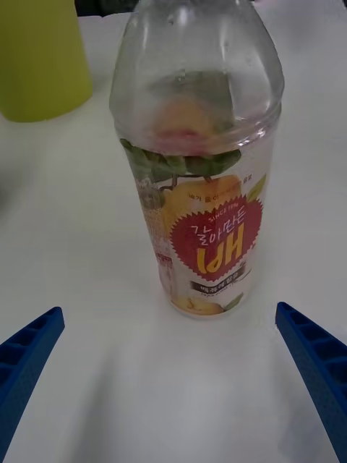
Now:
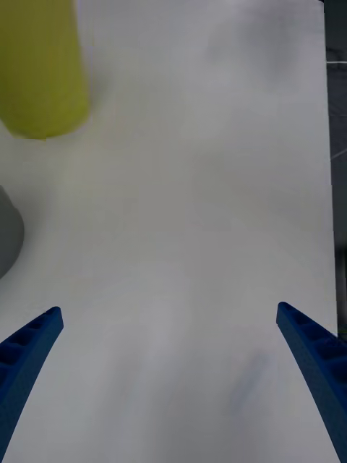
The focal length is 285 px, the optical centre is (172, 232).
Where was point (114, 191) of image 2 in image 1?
[110, 153]
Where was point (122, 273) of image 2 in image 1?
[110, 235]
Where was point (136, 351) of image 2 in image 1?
[121, 338]
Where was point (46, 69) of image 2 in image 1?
[32, 21]
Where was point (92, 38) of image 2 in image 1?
[103, 48]
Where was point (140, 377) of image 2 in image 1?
[125, 380]
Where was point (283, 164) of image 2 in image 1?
[324, 108]
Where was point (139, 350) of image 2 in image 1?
[126, 336]
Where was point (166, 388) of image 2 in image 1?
[170, 401]
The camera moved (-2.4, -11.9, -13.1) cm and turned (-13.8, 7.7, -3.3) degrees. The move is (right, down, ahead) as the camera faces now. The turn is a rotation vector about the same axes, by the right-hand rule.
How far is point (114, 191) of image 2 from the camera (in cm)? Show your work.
Match in image 1: (110, 153)
Lens distortion: small
With the camera's turn undone = (110, 153) rotated by (13.8, -7.7, 3.3) degrees = (67, 61)
Disparity in y = 61 - 191 = -130 px
Pixels from centre = 61 - 232 = -171 px
Depth = (focal length * move down - pixels from centre * move ahead) / disparity = (285 * (-11.9) - (-171) * (-13.1)) / (-130) = (-3391.5 - 2240.1) / (-130) = -5631.6 / (-130) = 43.3 cm
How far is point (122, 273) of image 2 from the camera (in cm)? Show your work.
Match in image 1: (110, 235)
Lens distortion: small
With the camera's turn undone = (110, 235) rotated by (13.8, -7.7, 3.3) degrees = (68, 159)
Disparity in y = 159 - 273 = -114 px
Pixels from centre = 159 - 232 = -73 px
Depth = (focal length * move down - pixels from centre * move ahead) / disparity = (285 * (-11.9) - (-73) * (-13.1)) / (-114) = (-3391.5 - 956.3) / (-114) = -4347.8 / (-114) = 38.1 cm
